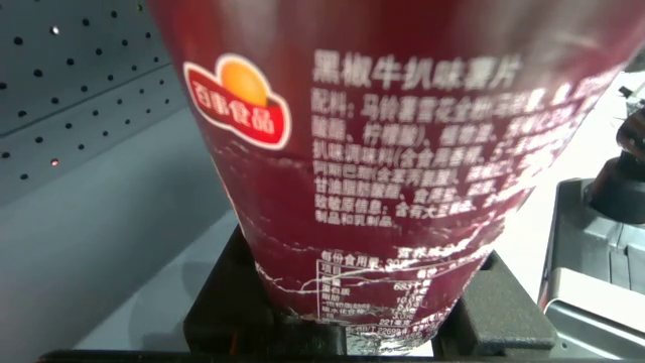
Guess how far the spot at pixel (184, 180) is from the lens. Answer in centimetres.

30.5 centimetres.

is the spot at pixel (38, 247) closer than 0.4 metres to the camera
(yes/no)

Yes.

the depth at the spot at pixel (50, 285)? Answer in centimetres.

22.0 centimetres.

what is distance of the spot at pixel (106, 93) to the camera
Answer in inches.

12.2 inches.

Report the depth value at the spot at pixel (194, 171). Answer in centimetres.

31.4 centimetres.

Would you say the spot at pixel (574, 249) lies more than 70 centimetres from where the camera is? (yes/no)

No.

